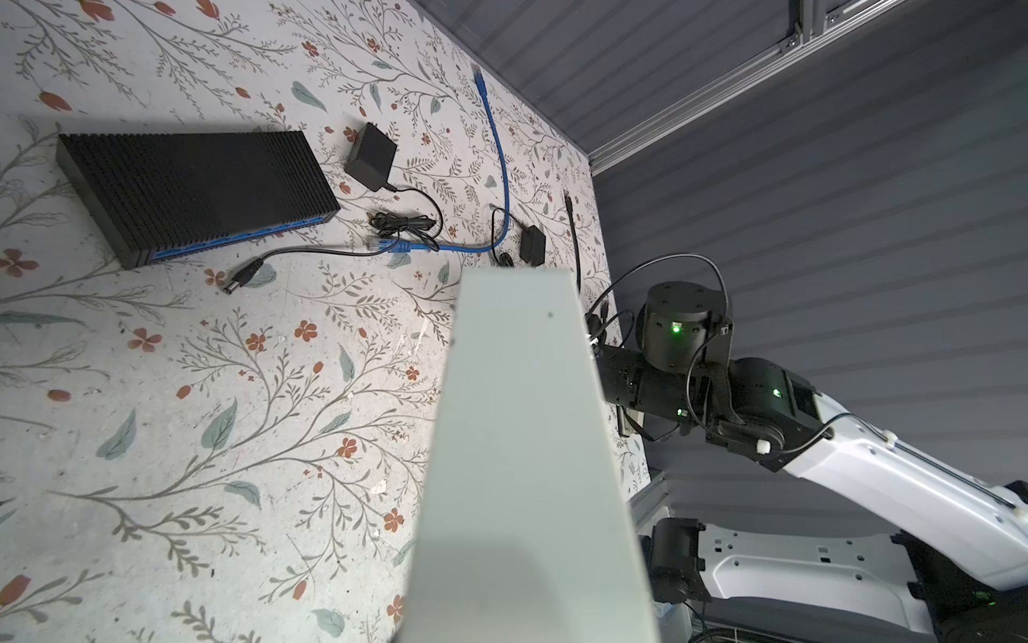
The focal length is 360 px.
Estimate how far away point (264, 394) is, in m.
0.263
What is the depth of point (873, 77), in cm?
62.5
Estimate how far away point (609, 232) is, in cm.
91.9
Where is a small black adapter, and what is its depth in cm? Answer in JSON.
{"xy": [369, 164], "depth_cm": 34.9}
